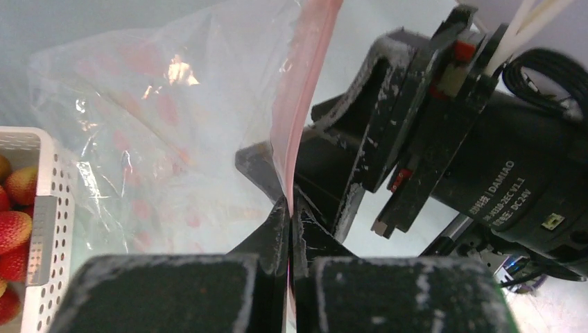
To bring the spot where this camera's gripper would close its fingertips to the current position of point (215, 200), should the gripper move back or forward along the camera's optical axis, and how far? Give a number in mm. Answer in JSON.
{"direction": "forward", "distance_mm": 237}

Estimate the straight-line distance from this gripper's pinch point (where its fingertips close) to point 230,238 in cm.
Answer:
25.8

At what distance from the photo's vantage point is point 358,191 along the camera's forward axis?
11.9cm

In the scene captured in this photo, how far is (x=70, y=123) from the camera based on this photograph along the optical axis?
0.363m

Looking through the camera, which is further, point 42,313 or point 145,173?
point 145,173

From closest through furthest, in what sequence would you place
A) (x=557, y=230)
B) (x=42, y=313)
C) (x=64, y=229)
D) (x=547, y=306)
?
(x=557, y=230), (x=42, y=313), (x=64, y=229), (x=547, y=306)

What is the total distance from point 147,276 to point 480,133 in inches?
5.35

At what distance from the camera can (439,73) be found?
0.332 feet

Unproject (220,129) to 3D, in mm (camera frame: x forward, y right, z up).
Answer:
(407, -104, 51)

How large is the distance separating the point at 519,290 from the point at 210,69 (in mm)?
561

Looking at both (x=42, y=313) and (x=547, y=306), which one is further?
(x=547, y=306)

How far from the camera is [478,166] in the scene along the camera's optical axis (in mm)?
126

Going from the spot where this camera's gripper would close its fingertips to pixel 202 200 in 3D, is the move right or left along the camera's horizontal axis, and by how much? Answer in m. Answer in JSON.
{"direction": "left", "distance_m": 0.119}

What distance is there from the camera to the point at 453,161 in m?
0.131

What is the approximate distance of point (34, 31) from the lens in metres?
0.374

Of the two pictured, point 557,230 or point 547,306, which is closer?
point 557,230

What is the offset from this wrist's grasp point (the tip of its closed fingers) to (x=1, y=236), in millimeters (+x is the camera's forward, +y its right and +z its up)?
(101, -247, -40)

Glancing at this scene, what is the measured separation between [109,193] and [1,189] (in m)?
0.093

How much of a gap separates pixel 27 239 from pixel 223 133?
0.230m

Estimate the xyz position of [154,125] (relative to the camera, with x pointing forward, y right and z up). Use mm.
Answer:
(386, -184, 53)

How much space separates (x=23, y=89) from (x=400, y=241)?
526 mm

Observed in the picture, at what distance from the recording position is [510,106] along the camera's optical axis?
0.128m

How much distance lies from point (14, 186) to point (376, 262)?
388 millimetres

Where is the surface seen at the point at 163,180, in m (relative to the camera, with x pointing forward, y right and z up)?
(0.376, -0.168, -0.018)

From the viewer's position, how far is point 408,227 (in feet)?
0.467

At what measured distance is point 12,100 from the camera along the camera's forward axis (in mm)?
356

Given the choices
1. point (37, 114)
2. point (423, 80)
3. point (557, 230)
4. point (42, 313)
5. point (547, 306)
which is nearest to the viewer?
point (423, 80)
